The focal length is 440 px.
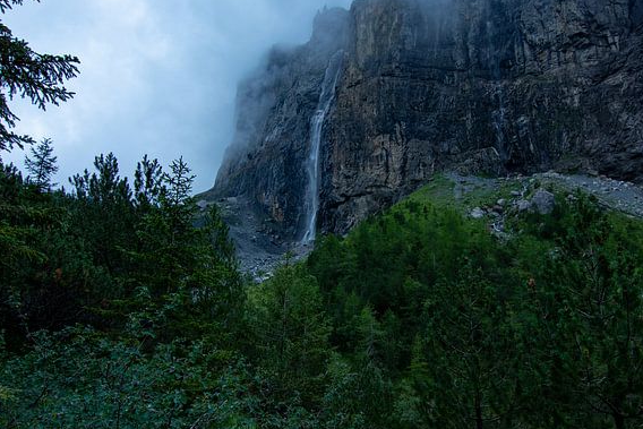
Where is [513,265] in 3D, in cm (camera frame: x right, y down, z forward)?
(1519, 404, 3295)

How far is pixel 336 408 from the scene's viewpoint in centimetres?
957

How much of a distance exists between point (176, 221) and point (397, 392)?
12424mm

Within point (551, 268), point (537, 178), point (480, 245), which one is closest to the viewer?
point (551, 268)

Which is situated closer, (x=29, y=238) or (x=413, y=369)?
(x=29, y=238)

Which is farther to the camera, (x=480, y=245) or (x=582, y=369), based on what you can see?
(x=480, y=245)

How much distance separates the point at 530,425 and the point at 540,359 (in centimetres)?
119

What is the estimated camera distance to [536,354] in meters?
8.03

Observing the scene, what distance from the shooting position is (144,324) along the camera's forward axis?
13390 mm

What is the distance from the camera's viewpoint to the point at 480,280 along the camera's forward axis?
358 inches

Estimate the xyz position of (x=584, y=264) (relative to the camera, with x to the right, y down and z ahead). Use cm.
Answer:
(510, 97, 794)

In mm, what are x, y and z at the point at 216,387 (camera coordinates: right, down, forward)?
(-1542, 2610, 6741)

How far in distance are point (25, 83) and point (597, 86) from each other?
83298mm

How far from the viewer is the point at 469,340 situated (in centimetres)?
852

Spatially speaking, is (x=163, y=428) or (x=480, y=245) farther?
(x=480, y=245)

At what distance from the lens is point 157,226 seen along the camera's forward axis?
13.6 meters

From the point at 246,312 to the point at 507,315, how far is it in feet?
40.5

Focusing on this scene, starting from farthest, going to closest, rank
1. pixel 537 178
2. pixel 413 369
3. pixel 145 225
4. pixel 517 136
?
pixel 517 136 → pixel 537 178 → pixel 413 369 → pixel 145 225

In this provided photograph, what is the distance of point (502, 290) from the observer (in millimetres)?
25778

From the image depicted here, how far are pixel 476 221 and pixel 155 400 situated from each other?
5066 cm

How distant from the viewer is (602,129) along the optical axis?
67.2m

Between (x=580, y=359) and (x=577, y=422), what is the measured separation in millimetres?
1028

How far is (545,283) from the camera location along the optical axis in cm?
855
